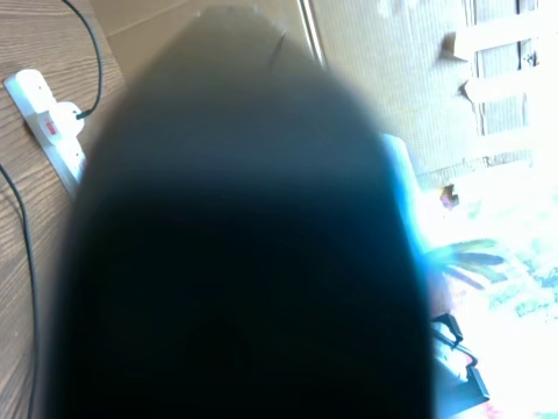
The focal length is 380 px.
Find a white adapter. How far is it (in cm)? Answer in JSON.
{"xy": [54, 122], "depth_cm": 51.3}
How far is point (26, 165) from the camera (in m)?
0.505
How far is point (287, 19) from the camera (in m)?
0.811
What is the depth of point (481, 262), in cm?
105.6
